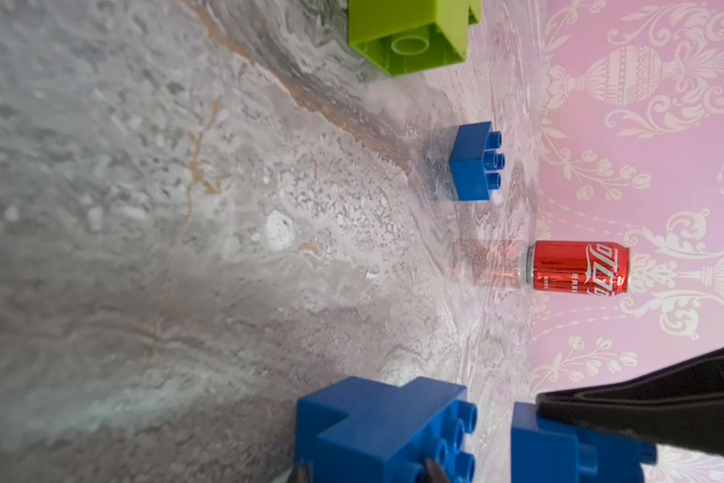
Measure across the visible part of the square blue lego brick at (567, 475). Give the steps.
True span ≈ 4.2 cm
Opposite edges: (512, 475), (642, 475)
Apparent span = 642 - 512 = 130 px
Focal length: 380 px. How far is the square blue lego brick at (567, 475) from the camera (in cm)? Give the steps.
Depth = focal length · true span / apparent span = 380 · 4.2 / 130 = 12.3 cm
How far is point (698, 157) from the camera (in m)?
0.543
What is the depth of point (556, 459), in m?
0.116
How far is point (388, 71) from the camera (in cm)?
14.9
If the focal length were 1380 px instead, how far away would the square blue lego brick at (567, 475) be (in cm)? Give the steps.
Depth = focal length · true span / apparent span = 1380 · 4.2 / 130 = 44.6 cm
